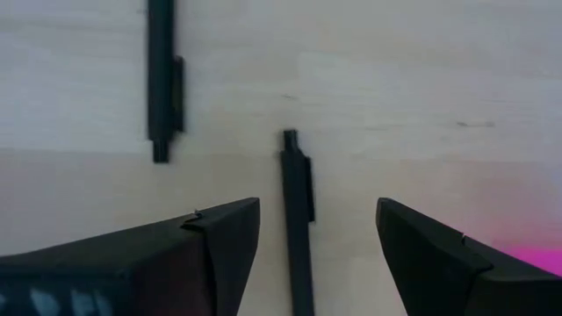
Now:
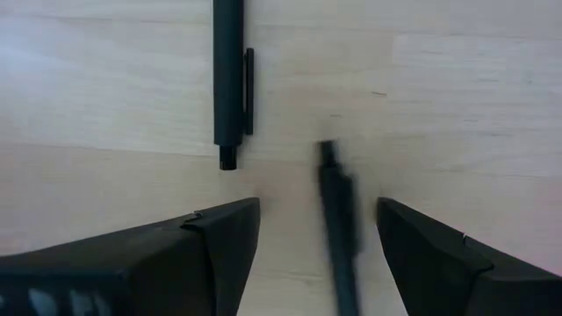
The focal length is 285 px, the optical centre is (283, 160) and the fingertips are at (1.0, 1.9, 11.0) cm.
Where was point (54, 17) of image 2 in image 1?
out of view
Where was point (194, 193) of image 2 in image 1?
[124, 188]
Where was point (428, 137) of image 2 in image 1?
[334, 131]
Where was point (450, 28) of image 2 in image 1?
[337, 49]
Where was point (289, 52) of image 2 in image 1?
[212, 62]
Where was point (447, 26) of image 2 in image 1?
[335, 48]
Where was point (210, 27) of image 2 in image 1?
[141, 37]
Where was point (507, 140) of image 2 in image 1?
[387, 133]
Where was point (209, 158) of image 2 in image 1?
[138, 155]
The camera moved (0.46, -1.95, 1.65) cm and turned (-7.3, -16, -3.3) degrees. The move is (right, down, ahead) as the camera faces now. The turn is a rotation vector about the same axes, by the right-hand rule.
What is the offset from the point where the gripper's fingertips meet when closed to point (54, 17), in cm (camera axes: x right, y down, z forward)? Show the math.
Match in image 1: out of view, so can't triangulate
Depth by eye ≈ 10.5 cm
Right of the camera ≈ -8.6 cm
Down from the camera ≈ -5.4 cm
Offset = (right, down, depth) - fingertips = (-8.6, -5.4, 10.5) - (1.0, 1.9, 11.0) = (-9.6, -7.3, -0.5) cm
Between the fingers? no
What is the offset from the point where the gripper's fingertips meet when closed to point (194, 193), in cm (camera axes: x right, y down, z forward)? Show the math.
Match in image 1: (124, 188)
Lens distortion: small
Without the rotation = (124, 188) rotated by (7.3, 16, 3.3) degrees = (216, 144)
Shift in y = 144 - 193 = -49 px
Pixels from centre = 144 - 160 = -16 px
Depth = (focal length × move down - pixels from centre × move ahead) / shift = (285 × (-1.95) - (-16) × 1.65) / (-49) = (-555.75 - (-26.4)) / (-49) = -529.35 / (-49) = 10.8 cm
Right of the camera = (x - centre x) × depth / focal length = (194 - 283) × 10.8 / 285 = -3.4 cm
Down from the camera = (y - centre y) × depth / focal length = (193 - 160) × 10.8 / 285 = 1.3 cm
Offset = (right, down, depth) - fingertips = (-3.4, 1.3, 10.8) - (1.0, 1.9, 11.0) = (-4.4, -0.6, -0.2) cm
Between the fingers? maybe
